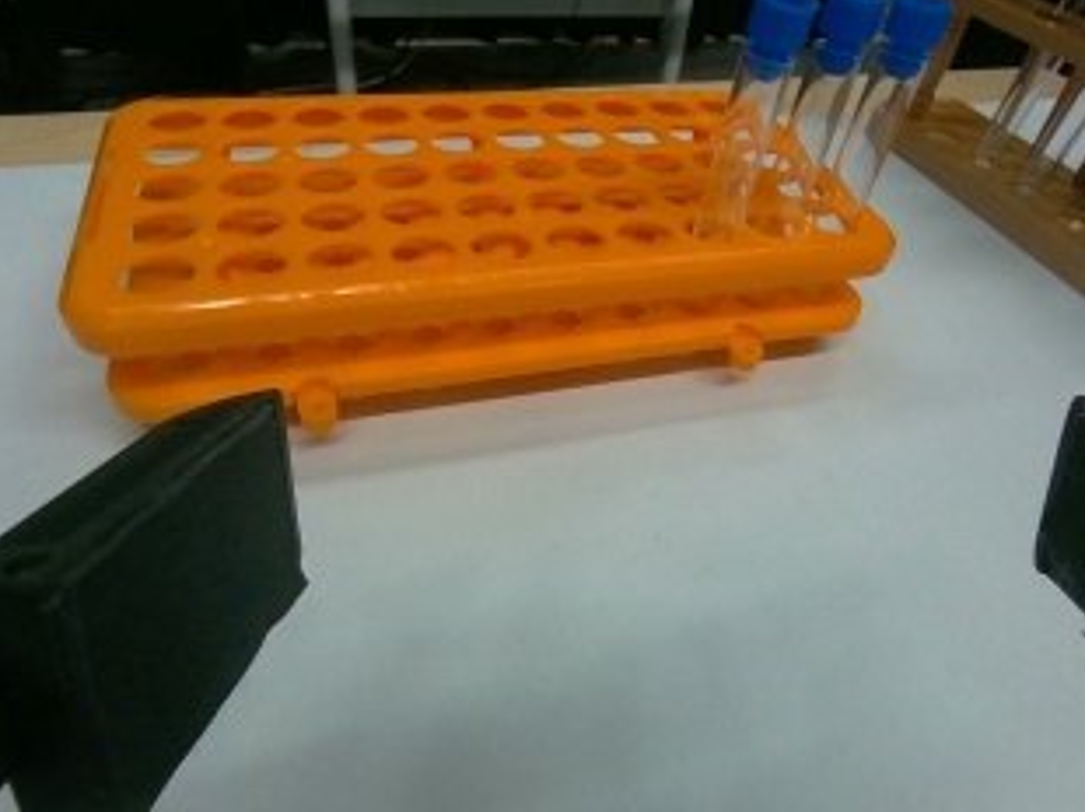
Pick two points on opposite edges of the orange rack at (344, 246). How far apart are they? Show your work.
Actual span ≈ 23.9 cm
Opposite edges: (67, 268), (889, 250)
Apparent span = √((889 - 67)² + (268 - 250)²) = 822 px
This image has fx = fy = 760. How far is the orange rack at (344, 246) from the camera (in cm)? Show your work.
Depth = focal length × actual span / apparent span = 760 × 23.9 / 822 = 22.1 cm
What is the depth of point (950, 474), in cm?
24.2
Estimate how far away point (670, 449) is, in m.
0.236
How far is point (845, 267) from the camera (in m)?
0.248
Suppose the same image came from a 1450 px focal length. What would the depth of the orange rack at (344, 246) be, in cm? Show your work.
Depth = focal length × actual span / apparent span = 1450 × 23.9 / 822 = 42.2 cm
